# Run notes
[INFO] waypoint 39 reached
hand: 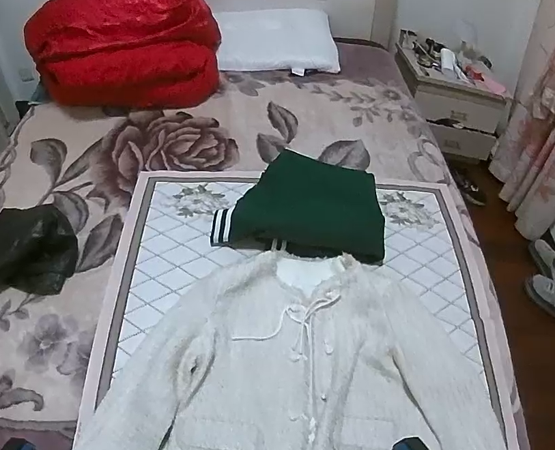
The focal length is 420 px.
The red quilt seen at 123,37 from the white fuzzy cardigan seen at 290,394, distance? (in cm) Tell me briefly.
That's roughly 110.2 cm.

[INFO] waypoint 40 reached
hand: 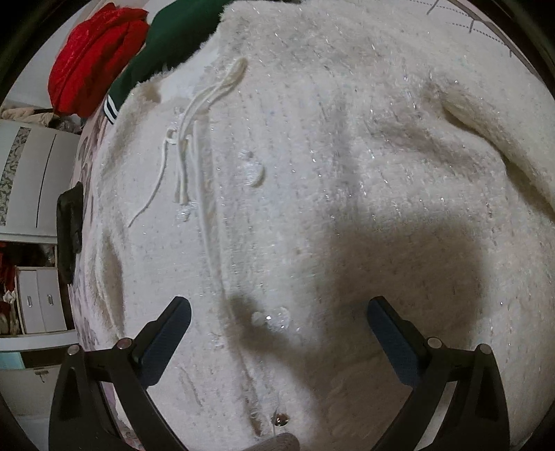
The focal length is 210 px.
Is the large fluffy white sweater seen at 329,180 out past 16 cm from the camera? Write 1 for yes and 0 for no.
0

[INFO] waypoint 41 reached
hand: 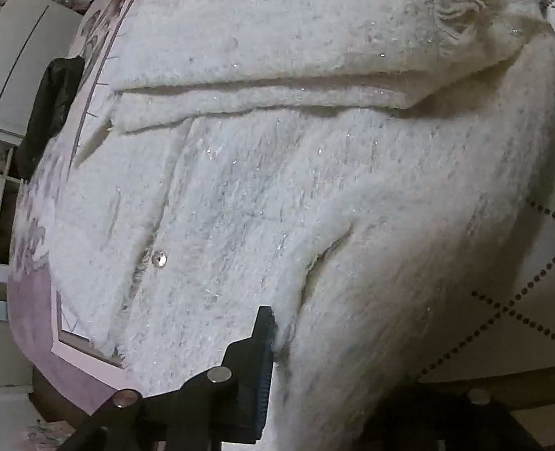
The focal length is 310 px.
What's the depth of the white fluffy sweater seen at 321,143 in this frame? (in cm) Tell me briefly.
Maybe 17.8 cm.

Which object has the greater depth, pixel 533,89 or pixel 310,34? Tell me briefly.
Pixel 310,34 is the more distant one.

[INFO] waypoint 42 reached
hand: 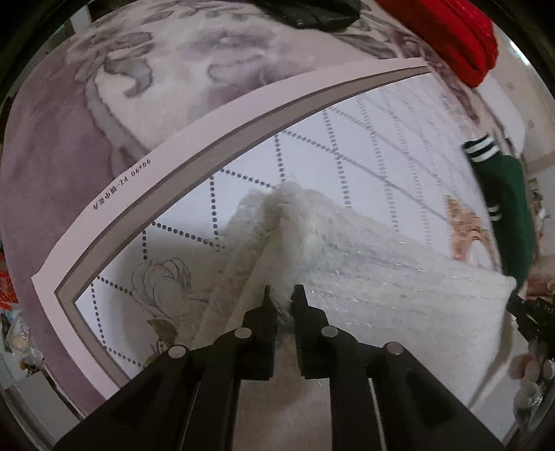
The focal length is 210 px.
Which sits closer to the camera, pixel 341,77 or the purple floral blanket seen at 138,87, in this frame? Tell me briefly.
Going with the purple floral blanket seen at 138,87.

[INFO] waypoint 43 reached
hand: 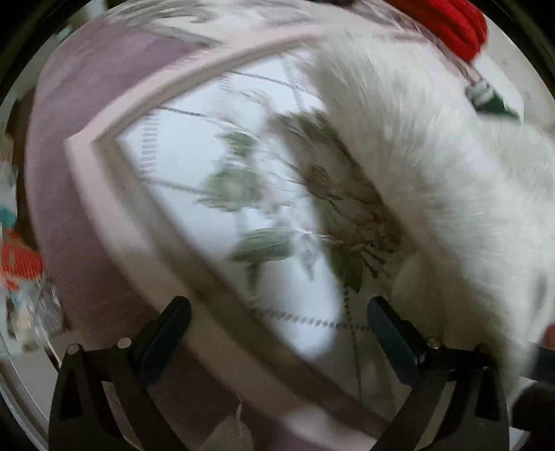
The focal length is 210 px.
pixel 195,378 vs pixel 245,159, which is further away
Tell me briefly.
The more distant is pixel 245,159.

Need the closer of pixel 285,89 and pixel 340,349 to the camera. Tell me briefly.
Pretty sure it's pixel 340,349.

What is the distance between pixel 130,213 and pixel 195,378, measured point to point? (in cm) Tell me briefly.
That's roughly 9.4 cm.

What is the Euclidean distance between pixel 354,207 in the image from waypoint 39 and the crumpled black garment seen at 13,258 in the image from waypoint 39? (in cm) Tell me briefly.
Around 77.0 cm.

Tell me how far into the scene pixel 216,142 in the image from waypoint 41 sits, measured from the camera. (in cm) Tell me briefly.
It's about 22.7 cm away.

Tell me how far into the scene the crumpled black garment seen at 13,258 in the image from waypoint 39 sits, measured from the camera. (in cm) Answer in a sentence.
The camera is 79.2 cm from the crumpled black garment seen at 13,258 in the image from waypoint 39.

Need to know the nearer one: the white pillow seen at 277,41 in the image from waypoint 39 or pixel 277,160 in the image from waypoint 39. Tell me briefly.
Pixel 277,160 in the image from waypoint 39 is closest.

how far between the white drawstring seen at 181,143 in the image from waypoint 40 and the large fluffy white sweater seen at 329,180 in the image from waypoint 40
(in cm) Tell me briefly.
Best guess: 15.3 cm.

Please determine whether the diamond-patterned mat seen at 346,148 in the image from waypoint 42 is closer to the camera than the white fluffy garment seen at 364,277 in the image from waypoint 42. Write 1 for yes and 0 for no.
0

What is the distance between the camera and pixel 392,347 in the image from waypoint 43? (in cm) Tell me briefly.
7.4 cm.

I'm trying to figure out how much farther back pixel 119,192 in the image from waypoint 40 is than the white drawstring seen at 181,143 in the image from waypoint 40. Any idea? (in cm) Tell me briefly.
My estimate is 4.0 cm.

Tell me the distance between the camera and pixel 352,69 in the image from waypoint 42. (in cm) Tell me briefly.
Estimated at 21.7 cm.

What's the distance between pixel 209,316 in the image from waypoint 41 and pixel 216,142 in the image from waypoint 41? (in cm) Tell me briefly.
approx 12.6 cm

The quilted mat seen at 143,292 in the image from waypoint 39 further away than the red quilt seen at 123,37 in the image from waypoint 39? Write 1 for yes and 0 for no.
0

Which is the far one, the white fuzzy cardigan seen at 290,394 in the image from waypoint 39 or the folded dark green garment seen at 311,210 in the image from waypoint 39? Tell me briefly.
The folded dark green garment, I'd say.

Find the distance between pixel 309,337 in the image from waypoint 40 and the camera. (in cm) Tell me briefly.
I'd say 12.1 cm.

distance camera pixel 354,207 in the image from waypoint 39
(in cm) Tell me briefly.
Its depth is about 93.1 cm.

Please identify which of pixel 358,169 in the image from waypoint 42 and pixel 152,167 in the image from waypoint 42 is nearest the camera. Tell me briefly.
Pixel 152,167 in the image from waypoint 42 is in front.

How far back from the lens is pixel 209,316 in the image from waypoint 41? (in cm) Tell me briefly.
Approximately 19.6 cm.

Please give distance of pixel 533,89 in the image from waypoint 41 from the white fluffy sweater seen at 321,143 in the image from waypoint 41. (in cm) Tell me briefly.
They're about 13.1 cm apart.

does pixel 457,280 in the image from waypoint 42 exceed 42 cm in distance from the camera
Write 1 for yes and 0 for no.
0

